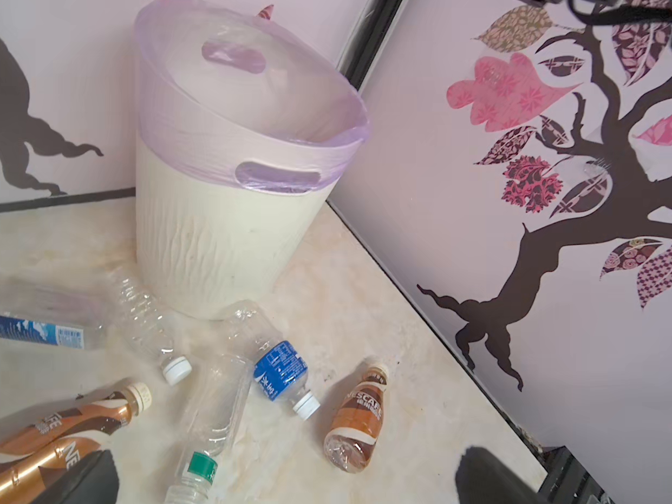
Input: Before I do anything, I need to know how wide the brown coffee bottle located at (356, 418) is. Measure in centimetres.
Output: 6 centimetres
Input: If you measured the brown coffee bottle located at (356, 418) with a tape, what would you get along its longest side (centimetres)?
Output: 16 centimetres
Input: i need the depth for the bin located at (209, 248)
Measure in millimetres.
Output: 418 millimetres
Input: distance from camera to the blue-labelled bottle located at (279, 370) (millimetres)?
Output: 461 millimetres
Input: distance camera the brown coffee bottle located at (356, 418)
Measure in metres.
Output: 0.46 metres
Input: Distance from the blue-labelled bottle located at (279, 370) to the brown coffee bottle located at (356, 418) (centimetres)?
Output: 11 centimetres
